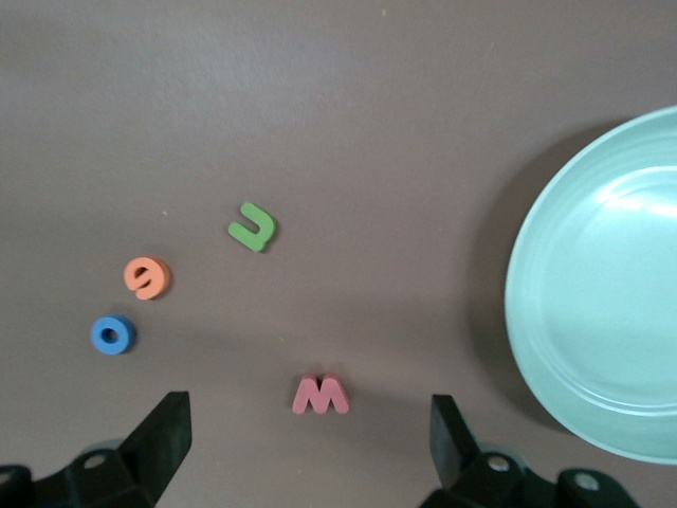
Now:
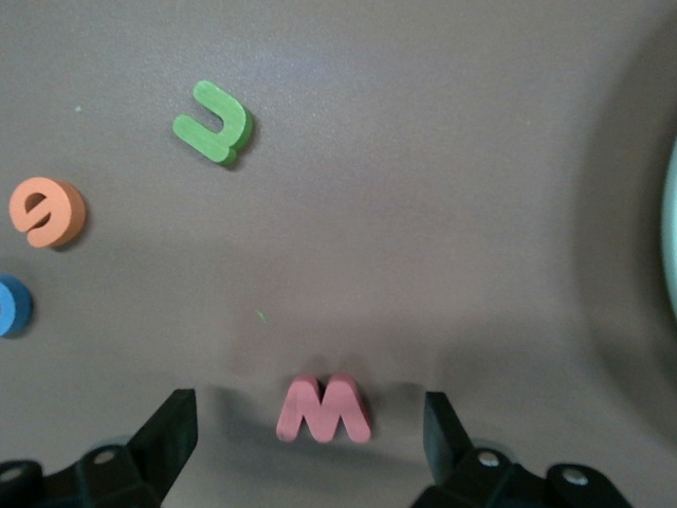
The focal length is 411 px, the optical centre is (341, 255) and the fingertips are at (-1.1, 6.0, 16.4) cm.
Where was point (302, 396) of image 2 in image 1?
[308, 387]
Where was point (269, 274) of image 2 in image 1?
[286, 315]
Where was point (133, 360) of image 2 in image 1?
[201, 366]
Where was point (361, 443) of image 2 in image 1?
[343, 414]
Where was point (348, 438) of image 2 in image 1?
[335, 411]
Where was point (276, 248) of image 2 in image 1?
[291, 299]
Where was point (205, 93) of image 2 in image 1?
[248, 210]
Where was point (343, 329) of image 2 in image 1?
[332, 347]
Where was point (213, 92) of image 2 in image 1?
[253, 210]
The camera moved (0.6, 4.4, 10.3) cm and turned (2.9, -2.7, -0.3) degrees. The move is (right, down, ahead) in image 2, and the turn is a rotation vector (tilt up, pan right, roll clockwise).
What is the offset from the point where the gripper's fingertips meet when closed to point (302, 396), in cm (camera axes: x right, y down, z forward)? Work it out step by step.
In image 1: (308, 387)
Lens distortion: small, but there's too little parallax to triangulate reliably
Depth ≈ 15.4 cm
Right of the camera = (x - centre x) * depth / focal length = (302 - 341) * 15.4 / 411 = -1.5 cm
Down from the camera = (y - centre y) * depth / focal length = (396 - 255) * 15.4 / 411 = 5.3 cm
Offset = (right, down, depth) - fingertips = (-1.5, 5.3, 15.4) - (-1.1, 6.0, 16.4) = (-0.4, -0.7, -1.0) cm
Between the fingers? yes
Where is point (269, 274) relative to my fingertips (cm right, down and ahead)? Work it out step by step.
In image 1: (286, 315)
Lens distortion: small
Corrected for the turn = (286, 315) rotated by (-2.9, 2.7, 0.3) degrees = (305, 336)
Parallax in y = 336 - 274 = 62 px
Pixels from centre = 336 - 255 = 81 px
Depth = (focal length * move down - pixels from centre * move ahead) / parallax = (411 * 4.4 - 81 * 10.3) / 62 = (1808.4 - 834.3) / 62 = 974.1 / 62 = 15.7 cm
Right of the camera = (x - centre x) * depth / focal length = (269 - 341) * 15.7 / 411 = -2.8 cm
Down from the camera = (y - centre y) * depth / focal length = (274 - 255) * 15.7 / 411 = 0.7 cm
Offset = (right, down, depth) - fingertips = (-2.8, 0.7, 15.7) - (-1.1, 6.0, 16.4) = (-1.7, -5.3, -0.7) cm
Between the fingers? no
